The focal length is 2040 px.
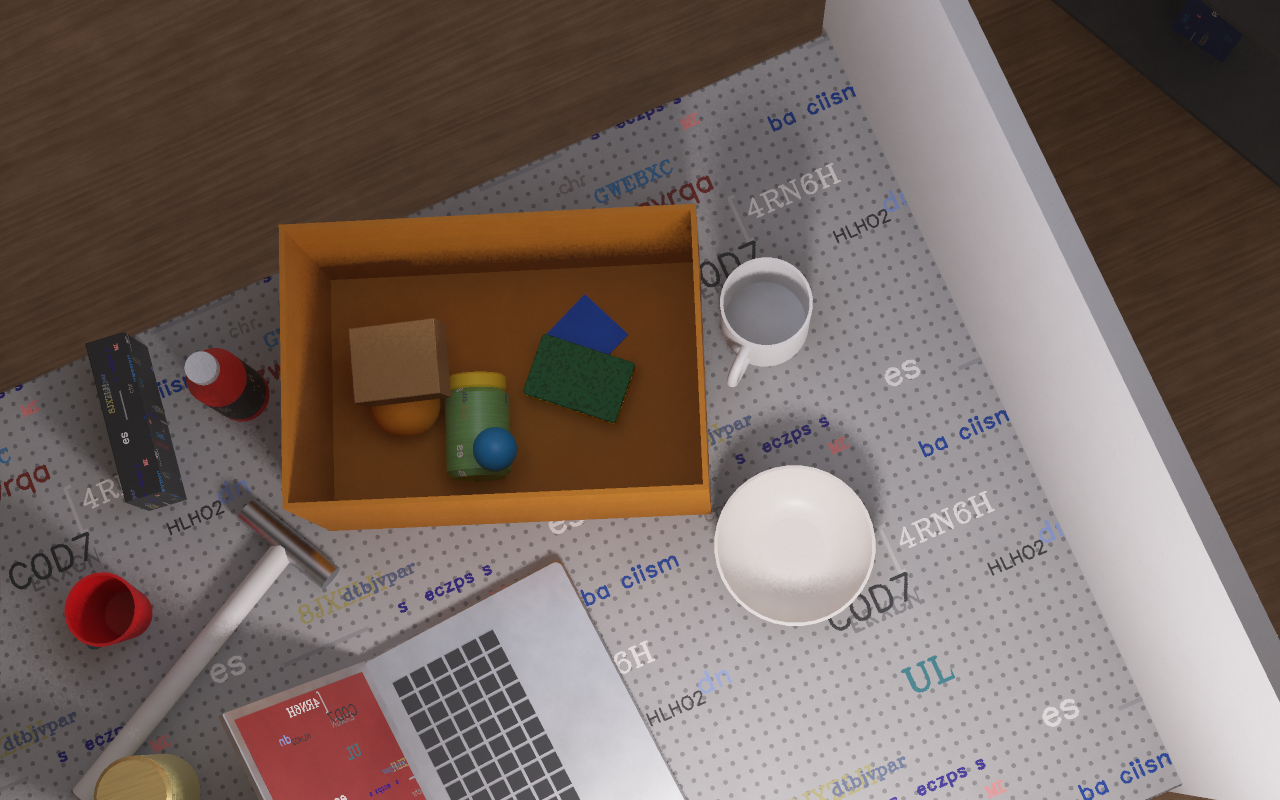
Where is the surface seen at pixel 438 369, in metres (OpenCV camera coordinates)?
(-0.191, -0.029, 1.934)

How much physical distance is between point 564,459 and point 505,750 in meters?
0.29

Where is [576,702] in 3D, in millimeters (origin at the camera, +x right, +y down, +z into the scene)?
(-62, 294, 1985)

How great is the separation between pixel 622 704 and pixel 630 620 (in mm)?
83

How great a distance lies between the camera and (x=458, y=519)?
1.97 meters

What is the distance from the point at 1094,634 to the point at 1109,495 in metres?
0.29

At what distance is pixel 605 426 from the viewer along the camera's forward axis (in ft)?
6.67

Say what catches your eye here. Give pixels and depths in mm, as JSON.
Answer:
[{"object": "bottle", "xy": [226, 384], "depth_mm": 1927}, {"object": "hammer", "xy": [216, 631], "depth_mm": 1998}]

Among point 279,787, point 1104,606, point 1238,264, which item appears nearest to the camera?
point 279,787

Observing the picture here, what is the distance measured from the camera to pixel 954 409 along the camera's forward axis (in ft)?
6.64

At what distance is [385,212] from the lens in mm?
2754

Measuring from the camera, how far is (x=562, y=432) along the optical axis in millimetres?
2036

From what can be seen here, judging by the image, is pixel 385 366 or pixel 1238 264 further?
pixel 1238 264

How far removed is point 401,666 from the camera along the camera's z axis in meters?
2.00

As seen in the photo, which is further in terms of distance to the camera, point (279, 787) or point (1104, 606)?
point (1104, 606)

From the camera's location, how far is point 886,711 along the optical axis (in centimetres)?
198.2

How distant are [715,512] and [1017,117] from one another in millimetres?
601

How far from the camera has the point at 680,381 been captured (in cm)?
203.8
